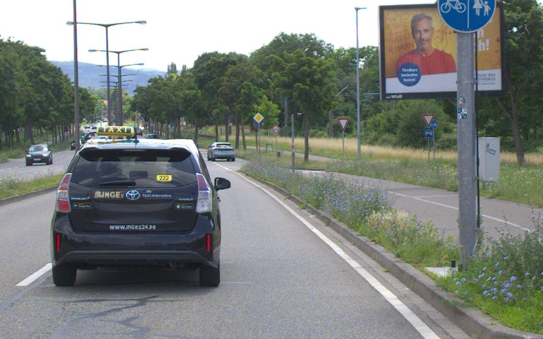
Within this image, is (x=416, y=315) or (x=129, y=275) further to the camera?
(x=129, y=275)

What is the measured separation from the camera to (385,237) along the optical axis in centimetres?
2080

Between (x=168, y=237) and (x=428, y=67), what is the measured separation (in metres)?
30.1

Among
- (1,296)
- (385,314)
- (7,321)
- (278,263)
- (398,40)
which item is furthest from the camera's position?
(398,40)

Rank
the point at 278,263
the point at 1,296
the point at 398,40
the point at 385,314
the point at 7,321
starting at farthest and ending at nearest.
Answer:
the point at 398,40
the point at 278,263
the point at 1,296
the point at 385,314
the point at 7,321

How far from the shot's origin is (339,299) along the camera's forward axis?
14269 millimetres

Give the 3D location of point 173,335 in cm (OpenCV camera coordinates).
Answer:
(-78, 132, 1148)

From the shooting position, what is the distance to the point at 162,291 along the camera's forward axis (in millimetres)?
14865

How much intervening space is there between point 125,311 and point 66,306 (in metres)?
0.71

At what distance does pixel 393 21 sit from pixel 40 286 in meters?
28.7

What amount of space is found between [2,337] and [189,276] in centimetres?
288

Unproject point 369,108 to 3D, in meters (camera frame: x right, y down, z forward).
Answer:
(5.11, -3.20, 75.35)

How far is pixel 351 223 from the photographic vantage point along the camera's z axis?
25871 millimetres

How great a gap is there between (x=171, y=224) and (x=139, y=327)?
174cm

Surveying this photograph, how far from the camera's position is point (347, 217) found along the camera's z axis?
2732cm

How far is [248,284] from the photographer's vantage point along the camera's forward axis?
15811 millimetres

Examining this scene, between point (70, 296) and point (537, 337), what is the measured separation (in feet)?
17.2

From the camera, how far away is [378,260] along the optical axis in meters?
19.2

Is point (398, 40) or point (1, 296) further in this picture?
point (398, 40)

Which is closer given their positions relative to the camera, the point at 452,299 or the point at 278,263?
the point at 452,299

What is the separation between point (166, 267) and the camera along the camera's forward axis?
13509 mm

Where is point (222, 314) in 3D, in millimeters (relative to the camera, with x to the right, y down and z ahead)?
(-448, 1302, 12990)

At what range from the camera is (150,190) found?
45.0 feet
